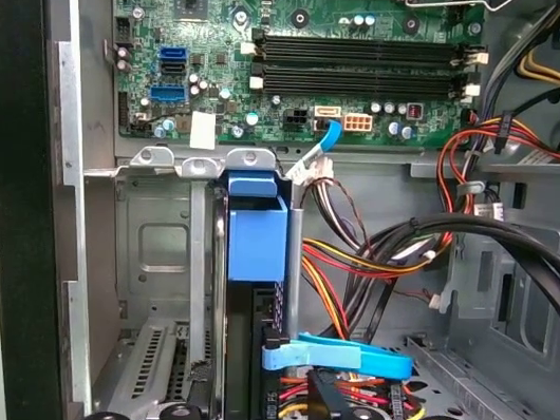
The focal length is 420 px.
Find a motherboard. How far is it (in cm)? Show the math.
Position in the image: (257, 58)
Edges: (114, 60), (486, 60)
Apparent size = 486 - 114 = 372 px
Real size ≈ 24.0 cm
Depth = focal length * real size / apparent size = 420 * 24.0 / 372 = 27.1 cm
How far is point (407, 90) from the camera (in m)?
0.279
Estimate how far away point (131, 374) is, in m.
0.234
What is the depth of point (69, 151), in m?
0.134
